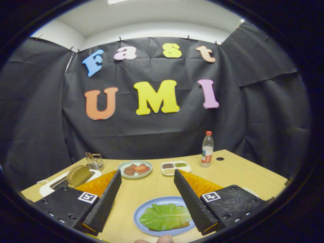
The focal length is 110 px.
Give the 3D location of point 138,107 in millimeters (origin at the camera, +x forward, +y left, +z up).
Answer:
(879, 195, 130)

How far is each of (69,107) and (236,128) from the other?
1.63 m

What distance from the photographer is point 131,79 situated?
863 millimetres

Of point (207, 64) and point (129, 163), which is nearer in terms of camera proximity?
point (129, 163)

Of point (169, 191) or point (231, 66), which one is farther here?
point (231, 66)

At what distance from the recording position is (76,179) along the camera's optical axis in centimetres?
14.3

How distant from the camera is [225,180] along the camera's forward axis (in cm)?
36.9

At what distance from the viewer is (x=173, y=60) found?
34.90 inches

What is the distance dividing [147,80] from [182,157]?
0.77m

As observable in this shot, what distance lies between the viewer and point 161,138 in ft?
2.91

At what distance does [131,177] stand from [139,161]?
20.0cm

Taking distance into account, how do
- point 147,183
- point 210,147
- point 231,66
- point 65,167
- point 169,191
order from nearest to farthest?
point 169,191, point 147,183, point 210,147, point 65,167, point 231,66

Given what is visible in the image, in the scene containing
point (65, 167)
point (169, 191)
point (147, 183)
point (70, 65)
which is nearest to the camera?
point (169, 191)

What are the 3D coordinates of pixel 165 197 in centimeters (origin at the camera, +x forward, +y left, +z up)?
(29.1, -1.9, -30.2)

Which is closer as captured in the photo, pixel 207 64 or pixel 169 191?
pixel 169 191

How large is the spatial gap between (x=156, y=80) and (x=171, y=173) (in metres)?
0.82

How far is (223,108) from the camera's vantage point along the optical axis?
91.8cm

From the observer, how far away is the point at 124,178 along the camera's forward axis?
472 millimetres

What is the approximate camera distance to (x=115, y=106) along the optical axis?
0.85 m

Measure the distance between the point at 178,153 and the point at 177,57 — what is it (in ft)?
3.40

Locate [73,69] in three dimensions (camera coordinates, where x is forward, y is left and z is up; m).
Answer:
(0.706, 0.894, 0.643)

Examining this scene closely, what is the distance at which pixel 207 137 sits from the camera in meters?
0.56

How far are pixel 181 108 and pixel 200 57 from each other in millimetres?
696
